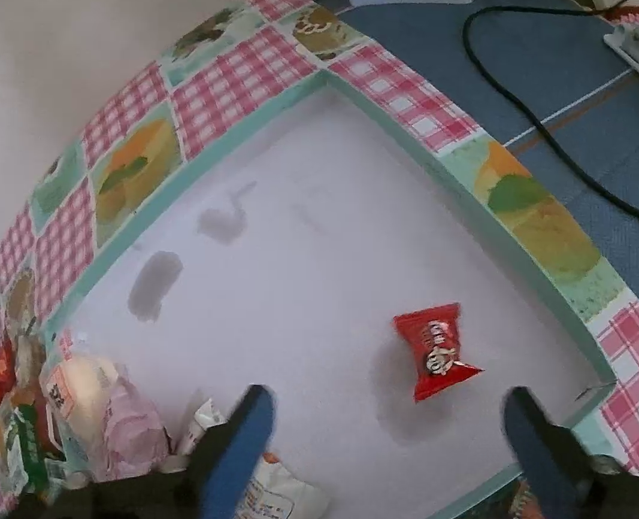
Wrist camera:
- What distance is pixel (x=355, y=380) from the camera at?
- 158 millimeters
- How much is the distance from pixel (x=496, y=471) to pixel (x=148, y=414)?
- 152 millimeters
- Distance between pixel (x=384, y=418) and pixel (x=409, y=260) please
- 73 millimeters
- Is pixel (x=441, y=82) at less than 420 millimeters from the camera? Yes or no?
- yes
